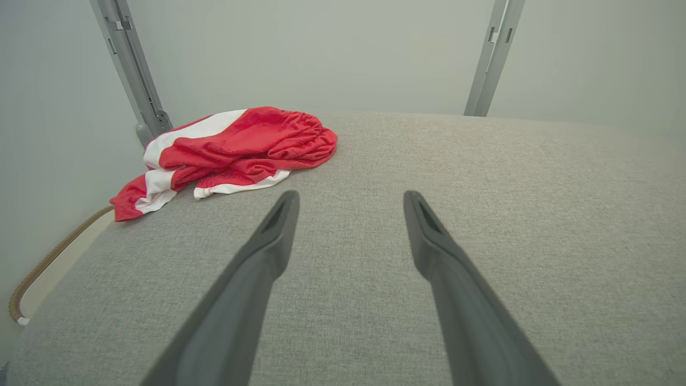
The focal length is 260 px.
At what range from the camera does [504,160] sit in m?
0.349

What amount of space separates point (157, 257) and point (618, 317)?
393 mm

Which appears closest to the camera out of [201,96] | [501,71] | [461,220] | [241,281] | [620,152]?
[241,281]

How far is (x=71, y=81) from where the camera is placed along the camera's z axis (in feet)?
1.693

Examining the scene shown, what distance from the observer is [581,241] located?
0.243 metres

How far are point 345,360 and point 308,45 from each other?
74.8 cm

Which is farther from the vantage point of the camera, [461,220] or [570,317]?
[461,220]

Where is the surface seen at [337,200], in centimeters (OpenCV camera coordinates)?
(-0.4, 1.7, 28.5)

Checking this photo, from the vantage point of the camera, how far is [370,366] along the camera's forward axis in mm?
176

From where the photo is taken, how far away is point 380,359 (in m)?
0.179

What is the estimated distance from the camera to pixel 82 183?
54.2 centimetres

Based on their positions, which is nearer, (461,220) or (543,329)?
(543,329)

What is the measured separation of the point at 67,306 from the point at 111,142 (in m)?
0.583

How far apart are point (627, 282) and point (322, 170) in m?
0.314

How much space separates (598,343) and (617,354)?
1.5 cm

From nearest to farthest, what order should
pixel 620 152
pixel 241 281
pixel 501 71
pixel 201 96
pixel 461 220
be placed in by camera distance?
pixel 241 281 → pixel 461 220 → pixel 620 152 → pixel 501 71 → pixel 201 96

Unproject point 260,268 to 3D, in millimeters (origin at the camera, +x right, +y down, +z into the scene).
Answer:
(-22, 23, 72)

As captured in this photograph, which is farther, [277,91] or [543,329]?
[277,91]

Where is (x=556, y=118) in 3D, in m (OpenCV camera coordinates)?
(0.675, -0.209, 0.793)

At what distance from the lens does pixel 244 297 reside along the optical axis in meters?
0.065

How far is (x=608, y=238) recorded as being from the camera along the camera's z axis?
0.245 meters

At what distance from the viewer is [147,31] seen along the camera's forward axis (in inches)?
27.95

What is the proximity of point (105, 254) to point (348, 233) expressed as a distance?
0.235 meters
